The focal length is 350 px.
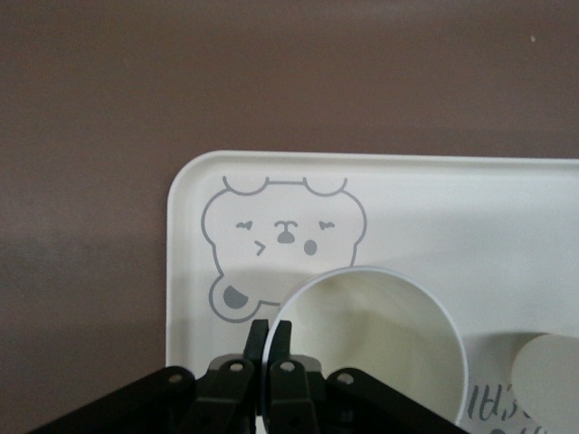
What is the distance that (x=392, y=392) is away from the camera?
0.105 metres

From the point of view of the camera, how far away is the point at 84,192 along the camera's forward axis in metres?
0.213

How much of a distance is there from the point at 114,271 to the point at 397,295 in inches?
6.58

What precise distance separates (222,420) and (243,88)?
193 millimetres

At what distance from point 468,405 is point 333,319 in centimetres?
10.8

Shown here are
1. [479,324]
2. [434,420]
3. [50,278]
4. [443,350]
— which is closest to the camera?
[434,420]

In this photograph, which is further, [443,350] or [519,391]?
[519,391]

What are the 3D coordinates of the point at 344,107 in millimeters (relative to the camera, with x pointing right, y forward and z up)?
(34, 230, 75)

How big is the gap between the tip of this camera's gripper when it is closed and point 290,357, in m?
0.037

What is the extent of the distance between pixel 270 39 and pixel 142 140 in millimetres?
105

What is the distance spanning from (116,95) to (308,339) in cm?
19.3

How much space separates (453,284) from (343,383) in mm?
151

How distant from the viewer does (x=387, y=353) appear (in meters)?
0.196

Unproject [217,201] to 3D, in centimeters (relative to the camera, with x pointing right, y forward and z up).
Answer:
(-4.6, 21.7, 1.2)

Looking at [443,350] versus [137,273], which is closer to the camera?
[443,350]

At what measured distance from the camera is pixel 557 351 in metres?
0.205

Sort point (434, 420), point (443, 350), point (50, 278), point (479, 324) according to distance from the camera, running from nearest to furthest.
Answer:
point (434, 420) < point (443, 350) < point (50, 278) < point (479, 324)

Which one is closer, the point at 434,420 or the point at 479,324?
the point at 434,420

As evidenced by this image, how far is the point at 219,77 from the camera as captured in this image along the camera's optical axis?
22.4 centimetres

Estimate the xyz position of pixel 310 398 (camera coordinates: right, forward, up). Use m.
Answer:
(0.005, 0.104, -0.053)

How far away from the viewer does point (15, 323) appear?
206 millimetres

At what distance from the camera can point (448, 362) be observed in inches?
6.29

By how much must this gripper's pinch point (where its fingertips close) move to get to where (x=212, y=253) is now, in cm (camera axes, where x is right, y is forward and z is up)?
(-3.9, 5.2, 4.2)

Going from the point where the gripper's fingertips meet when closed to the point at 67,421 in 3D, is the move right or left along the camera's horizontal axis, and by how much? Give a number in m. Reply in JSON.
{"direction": "left", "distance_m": 0.050}

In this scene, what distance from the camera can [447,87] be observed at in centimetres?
23.7

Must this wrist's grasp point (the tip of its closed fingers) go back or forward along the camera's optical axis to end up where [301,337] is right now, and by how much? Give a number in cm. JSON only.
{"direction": "forward", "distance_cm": 5.0}

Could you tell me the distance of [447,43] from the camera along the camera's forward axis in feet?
0.782
